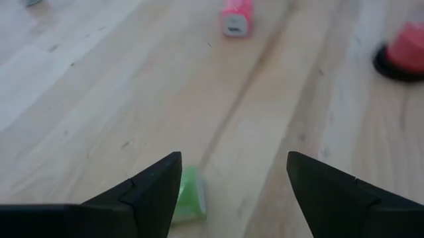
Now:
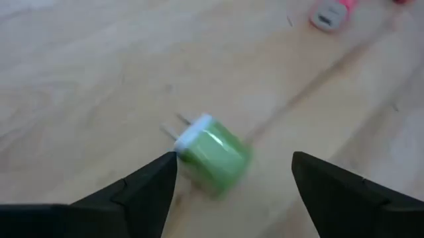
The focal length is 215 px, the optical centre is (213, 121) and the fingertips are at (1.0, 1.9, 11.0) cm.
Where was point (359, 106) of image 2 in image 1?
[291, 85]
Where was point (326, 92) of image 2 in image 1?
[258, 86]
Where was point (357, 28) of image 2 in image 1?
[265, 24]
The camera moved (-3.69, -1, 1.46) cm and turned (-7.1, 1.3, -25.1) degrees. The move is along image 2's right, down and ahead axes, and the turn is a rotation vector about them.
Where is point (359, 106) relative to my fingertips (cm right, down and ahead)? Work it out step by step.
In image 1: (291, 85)
Lens distortion: small
Without the rotation = (291, 85) rotated by (7.1, -1.3, 25.1) degrees = (301, 95)
Shift in x = 301 - 359 = -58 px
Pixels from centre = 301 - 213 = 88 px
Depth = (focal length · move right - pixels from centre · move ahead) / shift = (215 · (-3.69) - 88 · 1.46) / (-58) = (-793.35 - 128.48) / (-58) = -921.83 / (-58) = 15.9 cm
Right of the camera = (x - centre x) · depth / focal length = (359 - 213) · 15.9 / 215 = 10.8 cm
Down from the camera = (y - centre y) · depth / focal length = (106 - 121) · 15.9 / 215 = -1.1 cm
Offset = (right, down, depth) - fingertips = (10.8, -1.1, 15.9) - (1.0, 1.9, 11.0) = (9.8, -3.0, 4.9) cm
If I closed now, would that point be between the fingertips? no
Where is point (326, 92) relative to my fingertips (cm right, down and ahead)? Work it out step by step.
In image 1: (258, 86)
Lens distortion: small
Without the rotation = (258, 86) rotated by (7.1, -1.3, 25.1) degrees = (271, 81)
Shift in x = 271 - 326 = -55 px
Pixels from centre = 271 - 213 = 58 px
Depth = (focal length · move right - pixels from centre · move ahead) / shift = (215 · (-3.69) - 58 · 1.46) / (-55) = (-793.35 - 84.68) / (-55) = -878.03 / (-55) = 16.0 cm
Right of the camera = (x - centre x) · depth / focal length = (326 - 213) · 16.0 / 215 = 8.4 cm
Down from the camera = (y - centre y) · depth / focal length = (92 - 121) · 16.0 / 215 = -2.2 cm
Offset = (right, down, depth) - fingertips = (8.4, -2.2, 16.0) - (1.0, 1.9, 11.0) = (7.4, -4.1, 5.0) cm
If I closed now, would that point be between the fingertips? no
